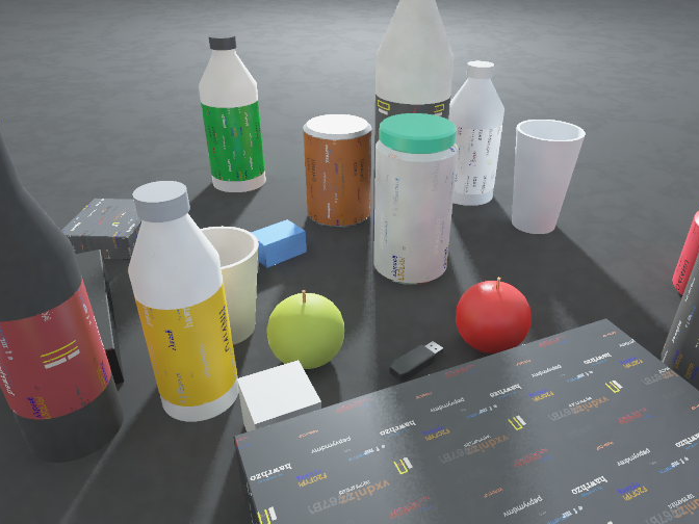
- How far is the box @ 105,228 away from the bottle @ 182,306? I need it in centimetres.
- Best guess: 28.6 cm.
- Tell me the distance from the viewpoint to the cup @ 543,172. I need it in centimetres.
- Around 58.1 cm.
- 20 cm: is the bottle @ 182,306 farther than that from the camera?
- Yes.
